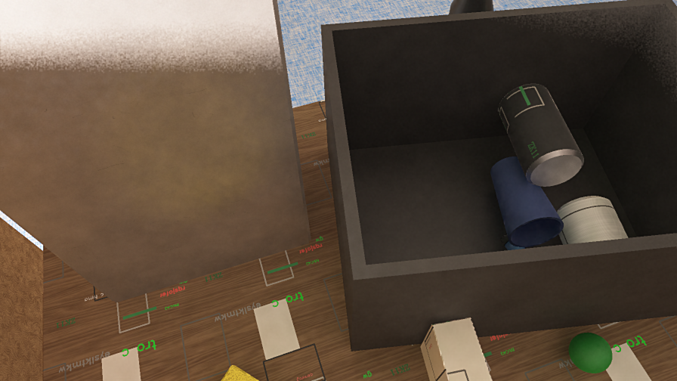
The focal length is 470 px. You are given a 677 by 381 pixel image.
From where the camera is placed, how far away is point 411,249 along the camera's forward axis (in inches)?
24.00

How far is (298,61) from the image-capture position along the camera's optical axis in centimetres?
173.7

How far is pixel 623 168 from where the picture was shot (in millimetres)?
629

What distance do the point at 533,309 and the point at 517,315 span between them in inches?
0.77

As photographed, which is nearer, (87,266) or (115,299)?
(87,266)

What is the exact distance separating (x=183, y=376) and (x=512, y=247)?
1.385ft

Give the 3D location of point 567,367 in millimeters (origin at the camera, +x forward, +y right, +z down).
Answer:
(532, 259, 200)

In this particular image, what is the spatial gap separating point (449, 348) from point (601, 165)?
0.395 meters

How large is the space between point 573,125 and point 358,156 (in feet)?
1.068

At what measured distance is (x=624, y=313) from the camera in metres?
0.528

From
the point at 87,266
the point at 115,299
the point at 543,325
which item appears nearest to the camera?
the point at 87,266

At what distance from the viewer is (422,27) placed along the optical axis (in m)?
0.524

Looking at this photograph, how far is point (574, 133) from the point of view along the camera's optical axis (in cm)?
70.9

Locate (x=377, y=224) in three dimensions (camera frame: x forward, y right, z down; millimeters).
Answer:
(630, 52, 46)

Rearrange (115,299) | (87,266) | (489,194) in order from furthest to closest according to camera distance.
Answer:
(489,194) → (115,299) → (87,266)

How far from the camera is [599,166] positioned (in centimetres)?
67.5

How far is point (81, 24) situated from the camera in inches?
11.17

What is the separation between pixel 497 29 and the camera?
0.536 meters

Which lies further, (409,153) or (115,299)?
(409,153)

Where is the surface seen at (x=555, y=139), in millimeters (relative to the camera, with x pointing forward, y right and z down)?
(539, 249, -58)

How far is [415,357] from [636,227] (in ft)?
1.119

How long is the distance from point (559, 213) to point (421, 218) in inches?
6.73

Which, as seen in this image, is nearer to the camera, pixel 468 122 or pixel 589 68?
pixel 589 68
